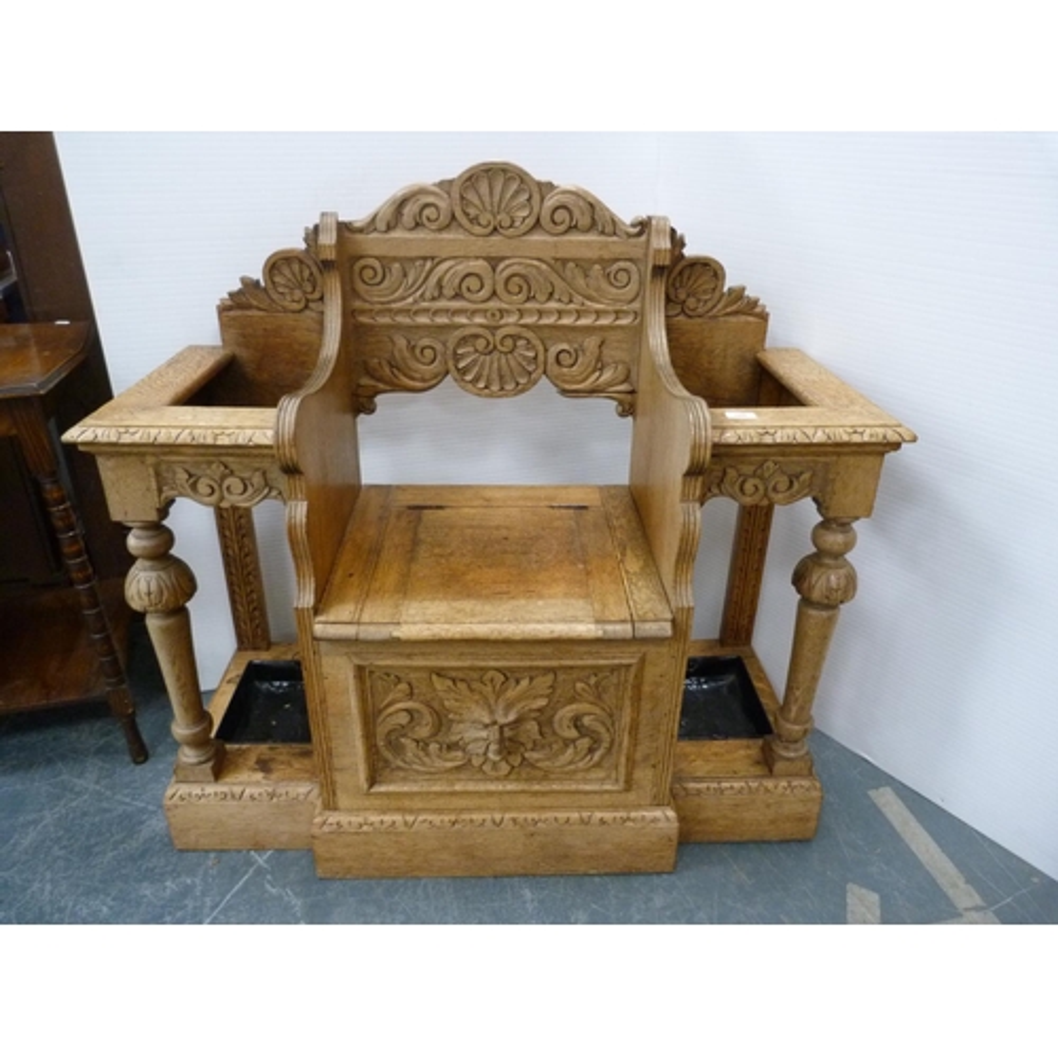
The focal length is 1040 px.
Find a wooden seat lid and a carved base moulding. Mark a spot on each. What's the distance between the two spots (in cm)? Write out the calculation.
Wooden seat lid: at (494, 568), depth ≈ 155.7 cm
Carved base moulding: at (496, 843), depth ≈ 158.3 cm
Gap across the image ≈ 41.8 cm
Depth gap = 158.3 − 155.7 = 2.6 cm
Total distance = √(gap across the image² + depth gap²) = √(41.8² + 2.6²) = 41.9 cm
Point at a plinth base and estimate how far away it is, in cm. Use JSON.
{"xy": [489, 838], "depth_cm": 158.1}
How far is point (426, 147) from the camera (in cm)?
168.0
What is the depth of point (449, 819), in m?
1.57
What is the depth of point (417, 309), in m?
1.56
